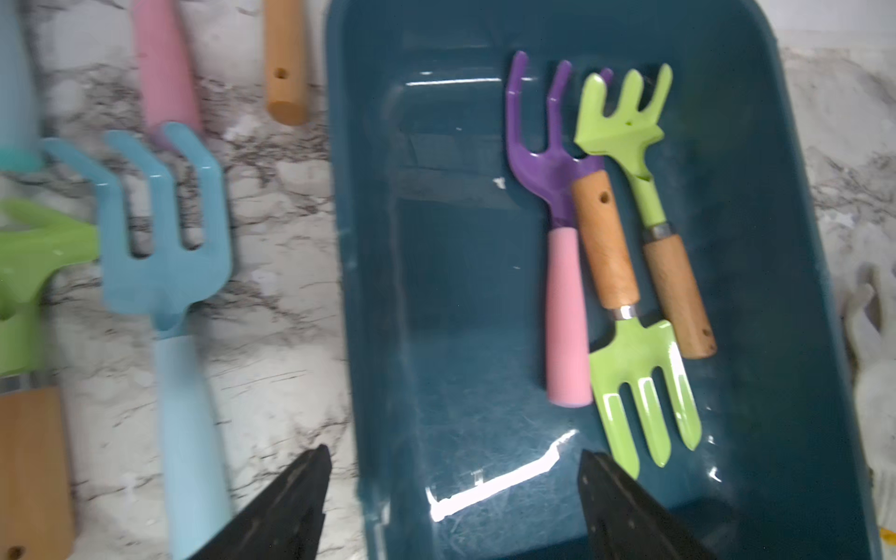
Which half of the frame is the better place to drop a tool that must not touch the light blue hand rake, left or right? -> right
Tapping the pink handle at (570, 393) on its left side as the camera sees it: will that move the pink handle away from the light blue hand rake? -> yes
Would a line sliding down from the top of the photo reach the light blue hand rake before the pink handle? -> yes
